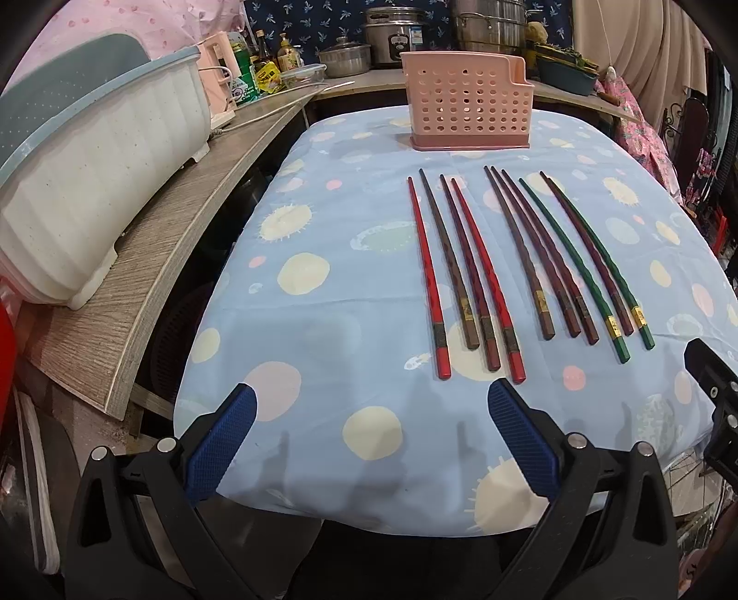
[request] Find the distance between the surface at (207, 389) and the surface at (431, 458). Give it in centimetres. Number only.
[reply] 17.1
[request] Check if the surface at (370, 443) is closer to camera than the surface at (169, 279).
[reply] Yes
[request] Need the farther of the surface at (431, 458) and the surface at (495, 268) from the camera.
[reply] surface at (495, 268)
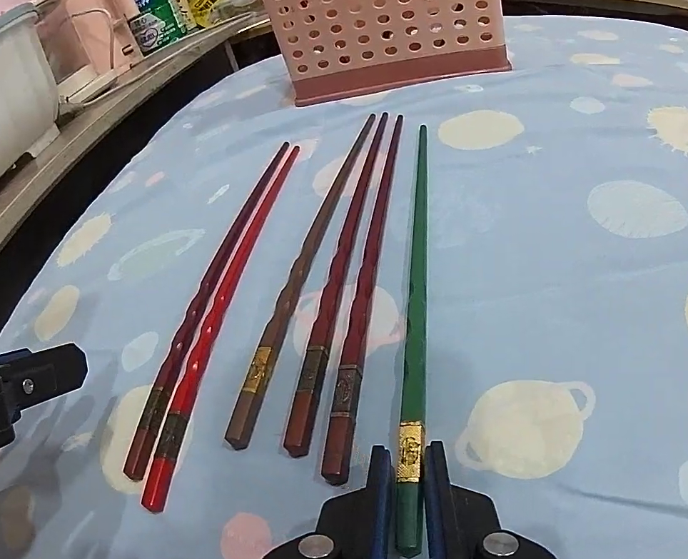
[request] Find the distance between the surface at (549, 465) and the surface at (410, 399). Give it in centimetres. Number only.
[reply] 4.8
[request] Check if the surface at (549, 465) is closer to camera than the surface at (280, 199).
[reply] Yes
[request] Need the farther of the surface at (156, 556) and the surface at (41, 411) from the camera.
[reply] surface at (41, 411)
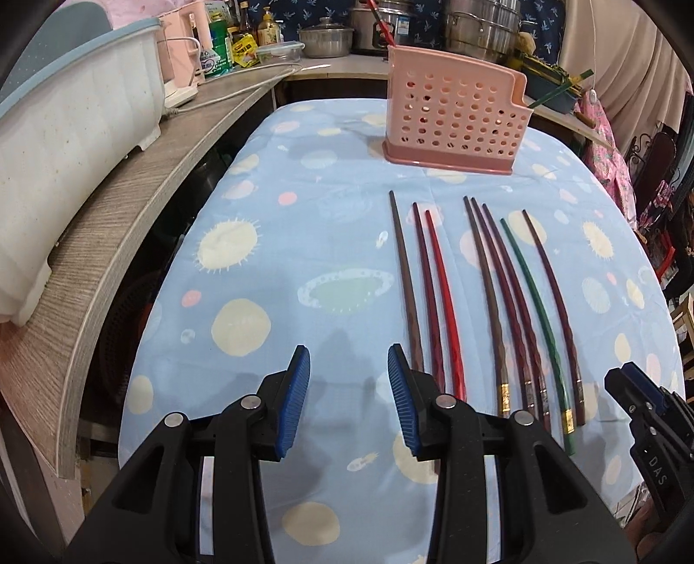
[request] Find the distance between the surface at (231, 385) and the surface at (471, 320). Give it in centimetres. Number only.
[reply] 18.2
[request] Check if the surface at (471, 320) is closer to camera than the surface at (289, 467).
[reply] No
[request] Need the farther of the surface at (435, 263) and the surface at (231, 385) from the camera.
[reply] surface at (435, 263)
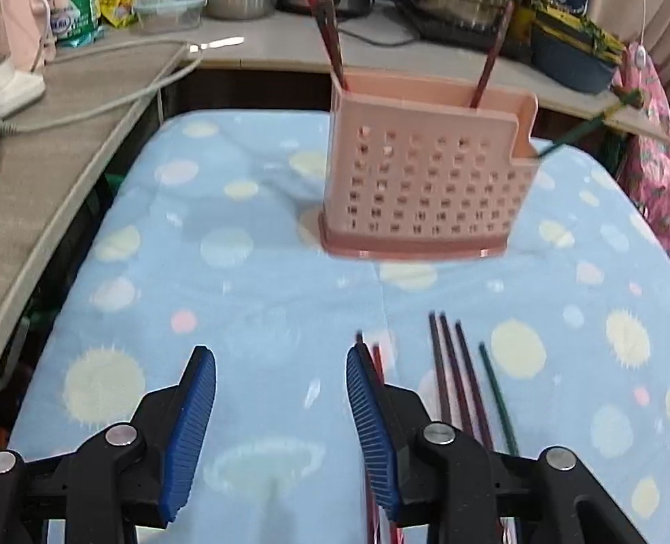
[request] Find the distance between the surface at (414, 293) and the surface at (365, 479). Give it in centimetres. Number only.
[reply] 16.0
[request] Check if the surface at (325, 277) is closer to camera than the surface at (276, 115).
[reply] Yes
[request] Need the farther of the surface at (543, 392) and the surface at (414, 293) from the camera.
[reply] surface at (414, 293)
